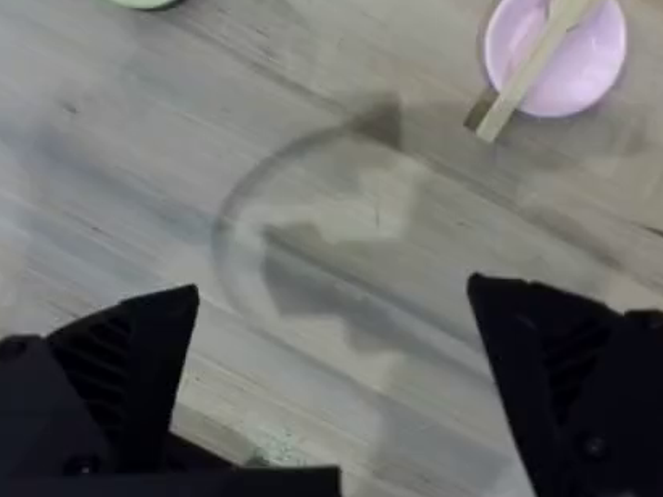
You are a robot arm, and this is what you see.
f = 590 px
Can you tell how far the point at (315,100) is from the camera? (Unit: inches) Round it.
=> 14 inches
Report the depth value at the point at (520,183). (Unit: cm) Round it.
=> 36 centimetres
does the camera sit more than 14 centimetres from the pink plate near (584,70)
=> yes
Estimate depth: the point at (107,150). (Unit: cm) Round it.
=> 37 centimetres
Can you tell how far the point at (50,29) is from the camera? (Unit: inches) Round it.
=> 14 inches
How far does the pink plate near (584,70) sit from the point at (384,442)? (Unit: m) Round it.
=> 0.27 metres
